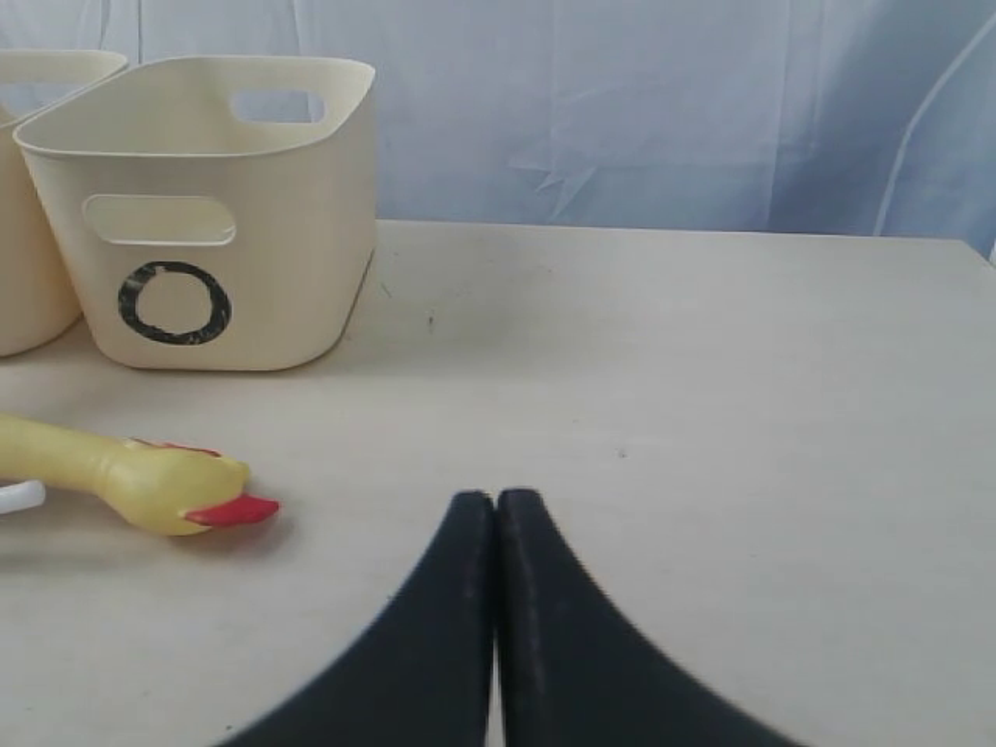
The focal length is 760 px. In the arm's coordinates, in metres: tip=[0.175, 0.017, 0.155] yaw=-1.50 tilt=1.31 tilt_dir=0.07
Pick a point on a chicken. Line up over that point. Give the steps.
Chicken: pixel (167, 489)
Spot straight below the gripper: below the image
Offset right in the image ≈ -0.142 m
Offset up in the image ≈ 0.164 m
Image right, in the arm's axes = (cos(yaw), sin(yaw)) = (cos(-1.50), sin(-1.50)) = (0.071, -0.997)
Image up, in the arm's axes = (-sin(yaw), cos(yaw)) = (0.997, 0.071)
Move = offset right × image right + offset up × image up = -0.142 × (0.071, -0.997) + 0.164 × (0.997, 0.071) = (0.153, 0.153) m
Goal = tip + move = (0.175, 0.017) + (0.153, 0.153) = (0.328, 0.170) m
Length of the move = √(0.153² + 0.153²) = 0.216 m
Lined up already (within 0.02 m)? 0.216 ≥ 0.02, so no
